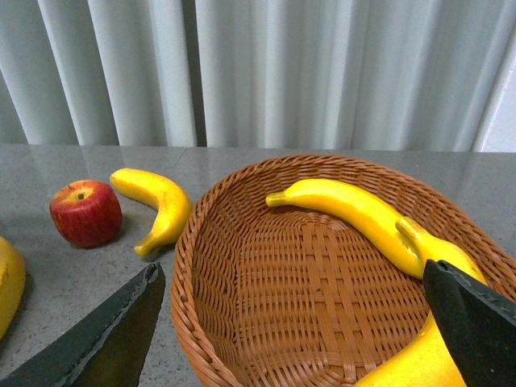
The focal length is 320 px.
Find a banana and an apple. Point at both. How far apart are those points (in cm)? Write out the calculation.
Banana: at (146, 187), depth ≈ 40.8 cm
Apple: at (85, 207), depth ≈ 33.0 cm
Gap in the image plane ≈ 4.3 cm
Depth gap = 40.8 − 33.0 = 7.8 cm
Straight-line distance = √(gap in the image plane² + depth gap²) = √(4.3² + 7.8²) = 8.9 cm
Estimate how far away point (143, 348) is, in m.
0.086
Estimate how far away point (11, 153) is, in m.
0.589
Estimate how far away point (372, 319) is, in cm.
26.2
